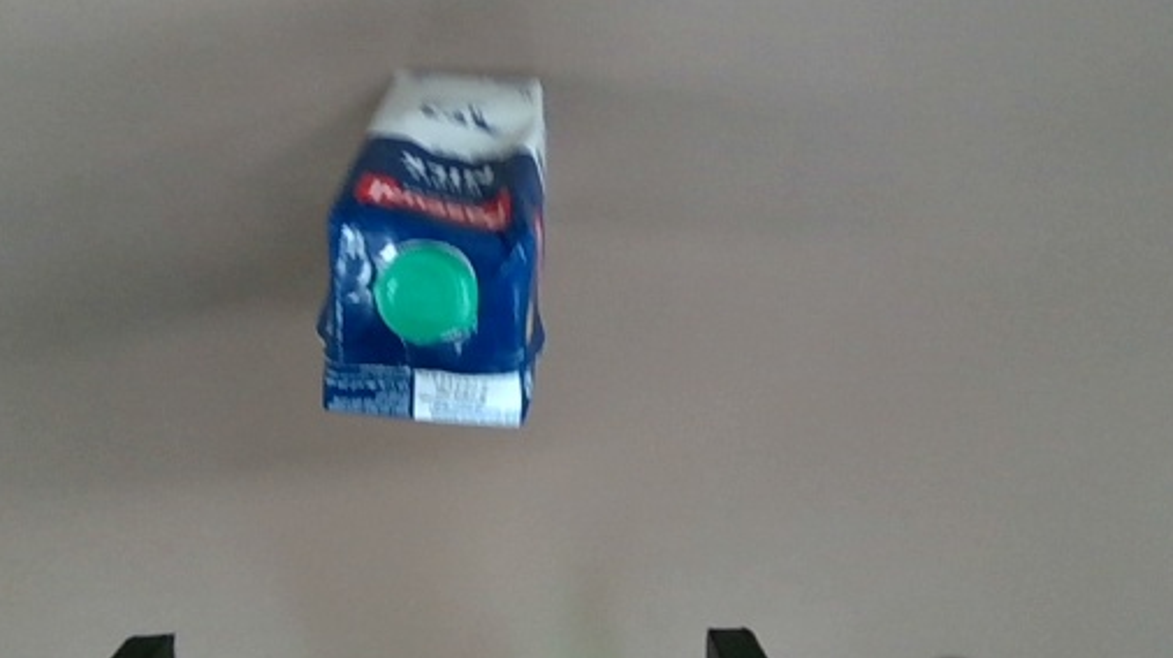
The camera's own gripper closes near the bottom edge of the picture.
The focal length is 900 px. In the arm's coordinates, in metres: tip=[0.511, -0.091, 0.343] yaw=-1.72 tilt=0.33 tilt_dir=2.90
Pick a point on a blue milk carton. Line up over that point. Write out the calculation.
Blue milk carton: pixel (432, 325)
Where the gripper would land: (477, 313)
Error right in the picture ≈ -0.016 m
Error up in the picture ≈ -0.004 m
Picture right, in the arm's axes = (cos(yaw), sin(yaw)) = (cos(-1.72), sin(-1.72)) = (-0.149, -0.989)
Picture up, in the arm's axes = (-sin(yaw), cos(yaw)) = (0.989, -0.149)
Move = error right × picture right + error up × picture up = -0.016 × (-0.149, -0.989) + (-0.004) × (0.989, -0.149) = (-0.002, 0.016) m
New position = tip + move = (0.511, -0.091) + (-0.002, 0.016) = (0.509, -0.075) m
Length of the move = √((-0.002)² + 0.016²) = 0.016 m
Lined up to begin with (within 0.02 m)? 0.016 < 0.02, so yes
